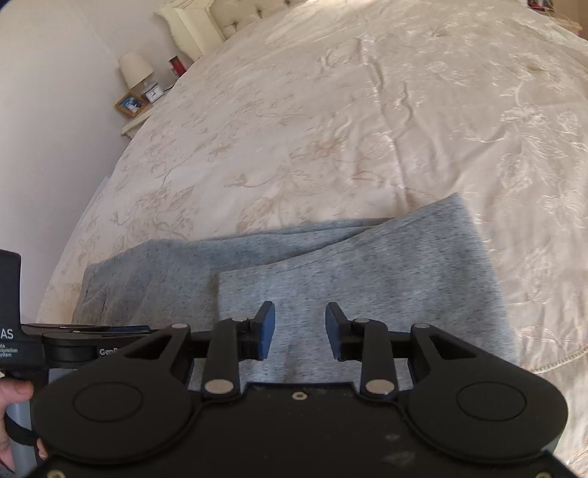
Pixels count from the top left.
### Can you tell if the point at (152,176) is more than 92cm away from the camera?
no

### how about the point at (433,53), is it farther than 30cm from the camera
yes

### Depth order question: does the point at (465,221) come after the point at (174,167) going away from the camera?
no

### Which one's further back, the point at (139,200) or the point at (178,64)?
For the point at (139,200) versus the point at (178,64), the deeper object is the point at (178,64).

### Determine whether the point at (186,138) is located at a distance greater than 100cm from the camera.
no

